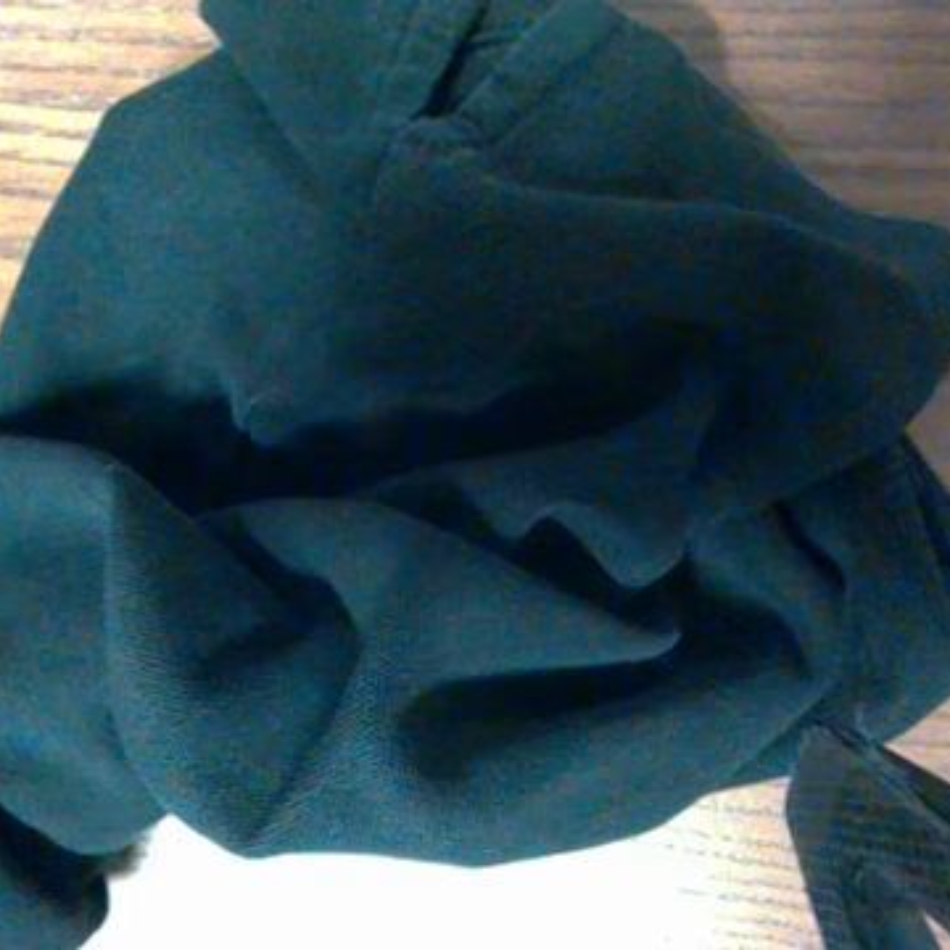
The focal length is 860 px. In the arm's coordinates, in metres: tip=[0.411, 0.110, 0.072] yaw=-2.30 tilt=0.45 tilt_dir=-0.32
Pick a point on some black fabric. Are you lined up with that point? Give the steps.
Black fabric: at (415, 542)
Where the gripper would land: (412, 698)
Gap right in the image ≈ -0.001 m
Gap up in the image ≈ 0.023 m
Image right, in the arm's axes = (cos(yaw), sin(yaw)) = (cos(-2.30), sin(-2.30)) = (-0.666, -0.746)
Image up, in the arm's axes = (-sin(yaw), cos(yaw)) = (0.746, -0.666)
Move = gap right × image right + gap up × image up = -0.001 × (-0.666, -0.746) + 0.023 × (0.746, -0.666) = (0.018, -0.015) m
Goal = tip + move = (0.411, 0.110) + (0.018, -0.015) = (0.429, 0.095) m
Length of the move = √(0.018² + (-0.015)²) = 0.023 m
Lined up (within 0.02 m)? 0.023 ≥ 0.02, so no
